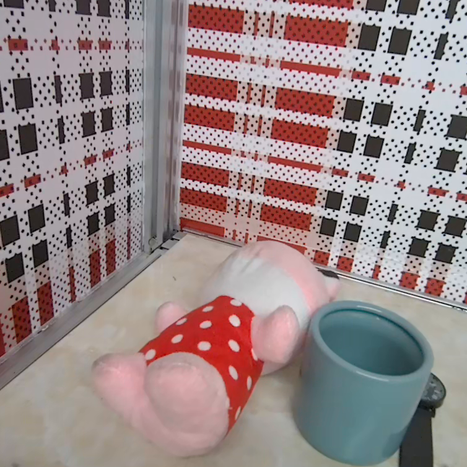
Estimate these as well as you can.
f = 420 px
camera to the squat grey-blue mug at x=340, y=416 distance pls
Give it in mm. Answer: 254 millimeters
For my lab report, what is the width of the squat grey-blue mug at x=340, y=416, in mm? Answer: 71 millimeters
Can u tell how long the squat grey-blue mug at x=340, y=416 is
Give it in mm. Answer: 100 millimeters
